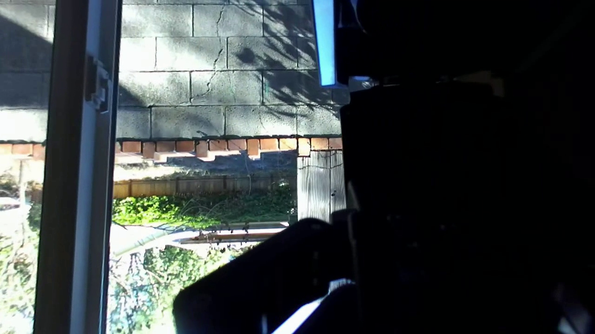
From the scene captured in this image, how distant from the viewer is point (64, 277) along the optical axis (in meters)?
0.395

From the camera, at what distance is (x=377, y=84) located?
1.162 ft

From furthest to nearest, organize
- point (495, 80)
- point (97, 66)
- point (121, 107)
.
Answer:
point (121, 107), point (97, 66), point (495, 80)

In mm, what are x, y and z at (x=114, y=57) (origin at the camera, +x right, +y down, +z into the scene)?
(-260, -155, 476)

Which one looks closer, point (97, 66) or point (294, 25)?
point (97, 66)

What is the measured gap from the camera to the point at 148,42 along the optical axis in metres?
1.894

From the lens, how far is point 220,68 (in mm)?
1911

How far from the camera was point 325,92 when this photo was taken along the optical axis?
1938 millimetres

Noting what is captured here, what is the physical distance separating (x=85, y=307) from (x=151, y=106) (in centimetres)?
164.8

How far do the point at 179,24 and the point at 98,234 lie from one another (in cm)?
176.6

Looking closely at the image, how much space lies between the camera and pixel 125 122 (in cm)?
187.9

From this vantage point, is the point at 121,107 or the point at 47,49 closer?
the point at 47,49

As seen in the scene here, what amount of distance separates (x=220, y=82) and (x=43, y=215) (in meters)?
1.610

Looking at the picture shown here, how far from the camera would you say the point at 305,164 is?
6.410ft

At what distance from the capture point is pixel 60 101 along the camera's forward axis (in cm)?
41.6

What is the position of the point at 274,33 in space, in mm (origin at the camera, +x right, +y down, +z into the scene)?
(-148, -770, 1939)

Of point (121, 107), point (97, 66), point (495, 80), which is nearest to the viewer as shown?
point (495, 80)

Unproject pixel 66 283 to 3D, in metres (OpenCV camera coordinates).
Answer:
(-0.270, 0.134, 0.395)

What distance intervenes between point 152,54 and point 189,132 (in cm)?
48.0

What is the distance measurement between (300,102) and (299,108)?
0.038m

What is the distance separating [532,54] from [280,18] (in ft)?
6.023

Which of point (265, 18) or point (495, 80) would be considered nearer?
point (495, 80)

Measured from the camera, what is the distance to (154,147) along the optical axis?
188.2 centimetres
